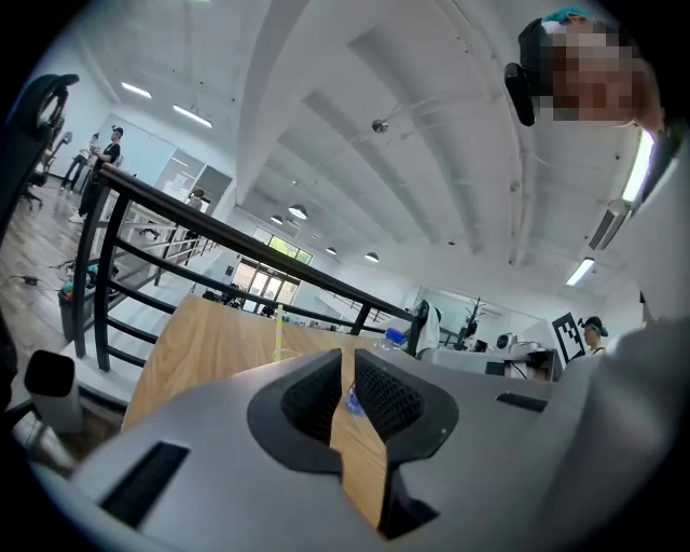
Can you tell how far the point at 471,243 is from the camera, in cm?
467.1 centimeters
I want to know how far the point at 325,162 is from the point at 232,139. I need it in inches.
101.0 inches
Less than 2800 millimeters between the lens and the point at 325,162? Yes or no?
no
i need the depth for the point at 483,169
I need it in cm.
233.3 centimeters
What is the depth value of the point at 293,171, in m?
4.753 meters
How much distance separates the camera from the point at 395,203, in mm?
4787 millimeters
